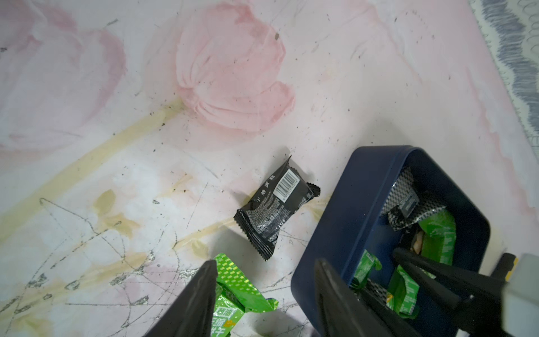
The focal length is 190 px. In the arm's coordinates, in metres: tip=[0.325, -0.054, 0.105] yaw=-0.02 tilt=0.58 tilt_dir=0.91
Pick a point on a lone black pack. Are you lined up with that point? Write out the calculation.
Lone black pack: pixel (277, 200)
Going straight down, the gripper lands at: (231, 220)
Gap right in the image ≈ 0.036 m
Gap up in the image ≈ 0.020 m
Image right, in the arm's axes = (cos(yaw), sin(yaw)) = (cos(-0.02), sin(-0.02)) = (1.000, -0.020)
Image up, in the arm's axes = (-sin(yaw), cos(yaw)) = (0.020, 1.000)
Move = gap right * image right + gap up * image up = 0.036 * (1.000, -0.020) + 0.020 * (0.020, 1.000) = (0.036, 0.019) m
New position = tip + move = (0.325, -0.054) + (0.036, 0.019) = (0.361, -0.035) m
Length of the move = sqrt(0.036^2 + 0.019^2) = 0.041 m
Lined up (within 0.02 m)? 0.041 >= 0.02, so no
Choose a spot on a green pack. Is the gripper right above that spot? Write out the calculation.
Green pack: pixel (233, 292)
Going straight down, the gripper lands at: (231, 220)
Gap right in the image ≈ -0.002 m
Gap up in the image ≈ -0.052 m
Image right, in the arm's axes = (cos(yaw), sin(yaw)) = (cos(-0.02), sin(-0.02)) = (1.000, -0.020)
Image up, in the arm's axes = (-sin(yaw), cos(yaw)) = (0.020, 1.000)
Move = gap right * image right + gap up * image up = -0.002 * (1.000, -0.020) + (-0.052) * (0.020, 1.000) = (-0.003, -0.052) m
New position = tip + move = (0.325, -0.054) + (-0.003, -0.052) = (0.322, -0.106) m
Length of the move = sqrt((-0.003)^2 + (-0.052)^2) = 0.052 m
Lined up (within 0.02 m)? 0.052 >= 0.02, so no
